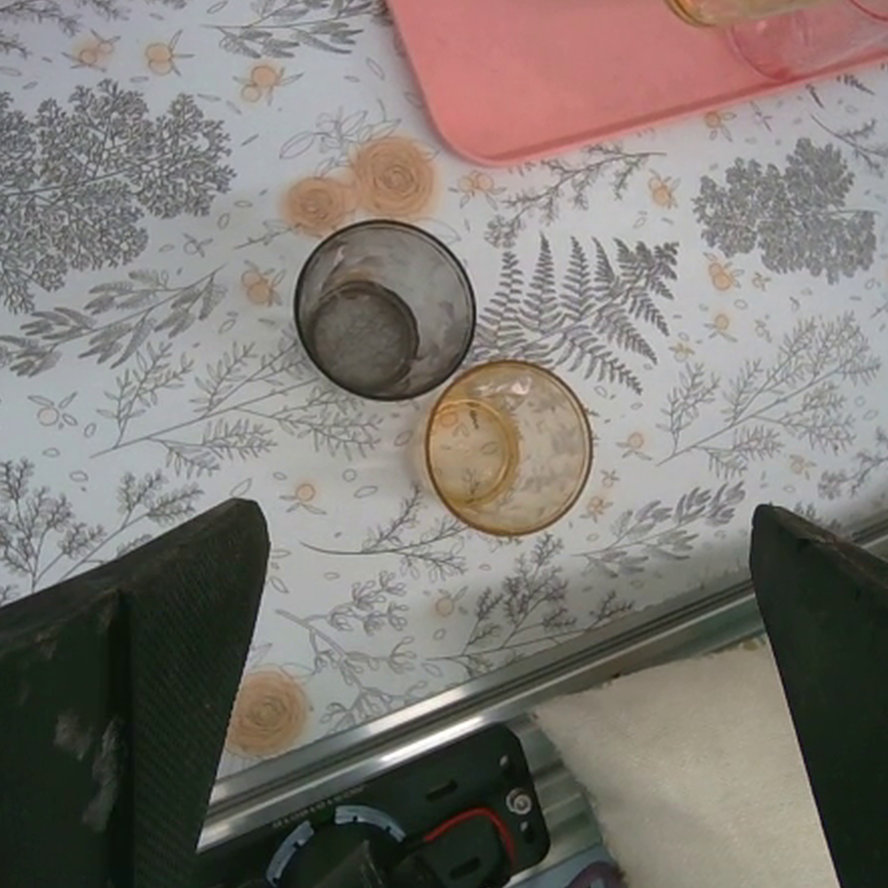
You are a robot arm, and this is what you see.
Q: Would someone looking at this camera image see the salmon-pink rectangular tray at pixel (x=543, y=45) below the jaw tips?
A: no
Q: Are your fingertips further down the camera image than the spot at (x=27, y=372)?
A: yes
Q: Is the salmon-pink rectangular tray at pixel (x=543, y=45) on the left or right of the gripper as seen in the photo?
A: right
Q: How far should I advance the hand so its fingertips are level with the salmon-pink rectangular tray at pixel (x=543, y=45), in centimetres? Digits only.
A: 35.0
